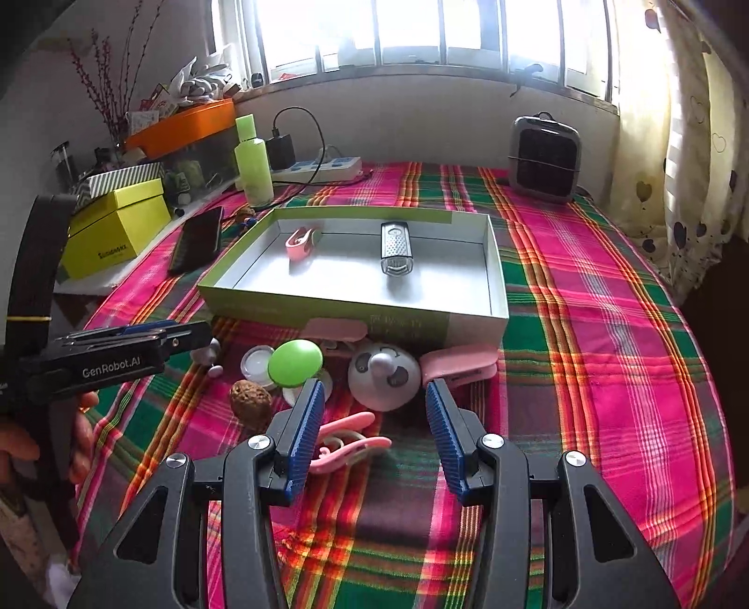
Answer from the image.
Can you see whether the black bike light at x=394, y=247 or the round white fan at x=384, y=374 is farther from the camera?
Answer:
black bike light
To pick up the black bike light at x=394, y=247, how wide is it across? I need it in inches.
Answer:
1.0
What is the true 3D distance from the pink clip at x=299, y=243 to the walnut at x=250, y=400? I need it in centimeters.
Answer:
17.5
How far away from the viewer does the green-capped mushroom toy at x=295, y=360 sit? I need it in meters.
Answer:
0.161
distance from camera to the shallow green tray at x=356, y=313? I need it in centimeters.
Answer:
18.5
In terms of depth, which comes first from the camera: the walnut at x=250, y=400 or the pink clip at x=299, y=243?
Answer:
walnut
